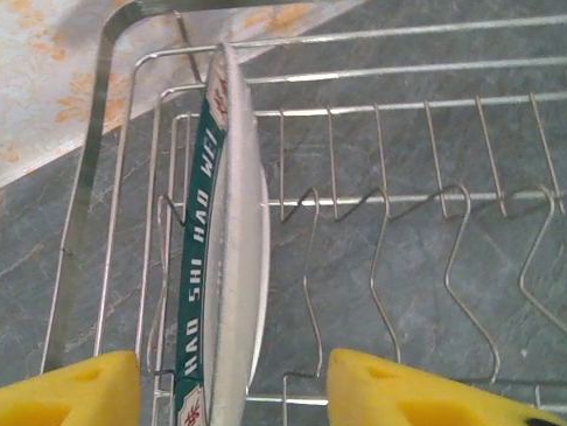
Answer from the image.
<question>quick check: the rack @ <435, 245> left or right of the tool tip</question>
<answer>Right.</answer>
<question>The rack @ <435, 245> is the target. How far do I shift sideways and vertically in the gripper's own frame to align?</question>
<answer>12.3 cm to the right / 7.2 cm down.</answer>
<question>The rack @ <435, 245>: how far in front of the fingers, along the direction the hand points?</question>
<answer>16.7 cm.</answer>
